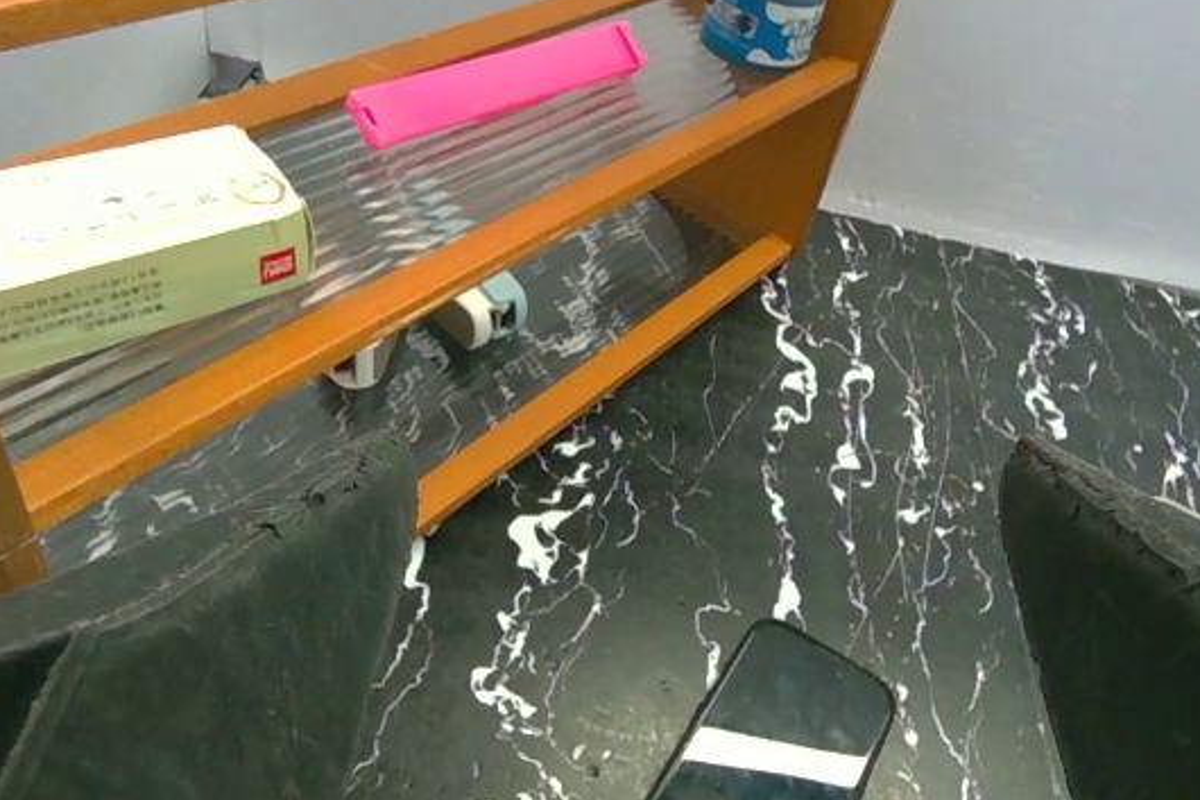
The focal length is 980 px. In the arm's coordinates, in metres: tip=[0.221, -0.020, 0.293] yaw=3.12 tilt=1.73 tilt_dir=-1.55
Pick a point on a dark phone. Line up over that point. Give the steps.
Dark phone: pixel (757, 785)
Where the gripper would land: below the picture
Error right in the picture ~ 0.090 m
Error up in the picture ~ 0.084 m
Picture right, in the arm's axes = (cos(yaw), sin(yaw)) = (cos(3.12), sin(3.12)) = (-1.000, 0.022)
Picture up, in the arm's axes = (-sin(yaw), cos(yaw)) = (-0.022, -1.000)
Move = error right * picture right + error up * picture up = 0.090 * (-1.000, 0.022) + 0.084 * (-0.022, -1.000) = (-0.092, -0.082) m
Goal = tip + move = (0.221, -0.020) + (-0.092, -0.082) = (0.129, -0.102) m
Length of the move = sqrt((-0.092)**2 + (-0.082)**2) = 0.123 m
Lined up before the move (within 0.02 m)? 0.123 >= 0.02, so no
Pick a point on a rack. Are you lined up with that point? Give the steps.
Rack: pixel (458, 275)
Where the gripper would land: below the picture
Error right in the picture ~ -0.064 m
Error up in the picture ~ 0.181 m
Picture right, in the arm's axes = (cos(yaw), sin(yaw)) = (cos(3.12), sin(3.12)) = (-1.000, 0.022)
Picture up, in the arm's axes = (-sin(yaw), cos(yaw)) = (-0.022, -1.000)
Move = error right * picture right + error up * picture up = -0.064 * (-1.000, 0.022) + 0.181 * (-0.022, -1.000) = (0.060, -0.182) m
Goal = tip + move = (0.221, -0.020) + (0.060, -0.182) = (0.281, -0.202) m
Length of the move = sqrt(0.060**2 + (-0.182)**2) = 0.192 m
Lined up (within 0.02 m)? 0.192 >= 0.02, so no
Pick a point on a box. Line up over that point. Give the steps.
Box: pixel (107, 239)
Where the gripper would land: below the picture
Error right in the picture ~ -0.158 m
Error up in the picture ~ 0.132 m
Picture right, in the arm's axes = (cos(yaw), sin(yaw)) = (cos(3.12), sin(3.12)) = (-1.000, 0.022)
Picture up, in the arm's axes = (-sin(yaw), cos(yaw)) = (-0.022, -1.000)
Move = error right * picture right + error up * picture up = -0.158 * (-1.000, 0.022) + 0.132 * (-0.022, -1.000) = (0.155, -0.135) m
Goal = tip + move = (0.221, -0.020) + (0.155, -0.135) = (0.376, -0.155) m
Length of the move = sqrt(0.155**2 + (-0.135)**2) = 0.206 m
Lined up before the move (within 0.02 m)? 0.206 >= 0.02, so no
